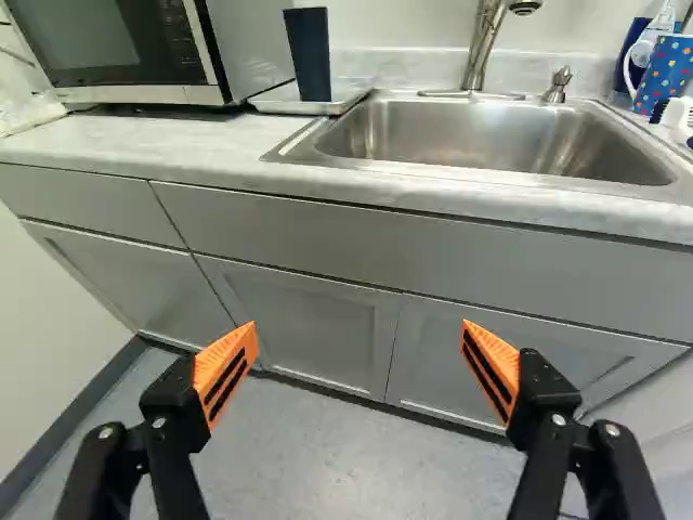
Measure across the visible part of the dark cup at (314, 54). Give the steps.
Real span: about 7.3 cm
Opposite edges: (292, 56), (328, 54)
Apparent span = sqrt((328 - 292)^2 + (56 - 54)^2) = 36 px
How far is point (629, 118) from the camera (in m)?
0.510
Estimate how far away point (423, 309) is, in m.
0.474
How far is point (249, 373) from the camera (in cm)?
100.8
